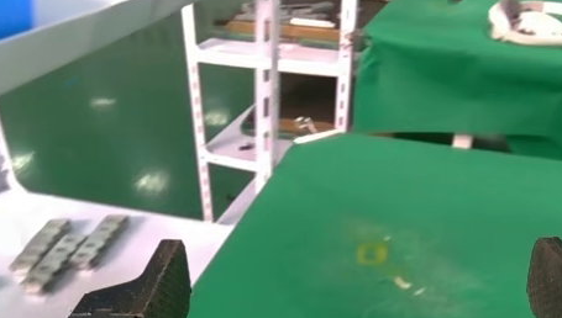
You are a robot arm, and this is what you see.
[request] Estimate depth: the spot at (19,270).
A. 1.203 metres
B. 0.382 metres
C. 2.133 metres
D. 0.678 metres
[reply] D
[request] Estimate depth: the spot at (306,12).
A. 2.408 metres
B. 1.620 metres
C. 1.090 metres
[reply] B
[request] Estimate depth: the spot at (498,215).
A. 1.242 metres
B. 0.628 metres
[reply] B
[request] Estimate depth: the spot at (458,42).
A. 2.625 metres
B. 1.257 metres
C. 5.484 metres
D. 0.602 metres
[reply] B
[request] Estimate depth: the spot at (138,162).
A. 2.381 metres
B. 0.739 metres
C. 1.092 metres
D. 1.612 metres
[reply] A
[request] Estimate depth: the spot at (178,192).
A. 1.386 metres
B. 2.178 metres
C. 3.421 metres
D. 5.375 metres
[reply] B
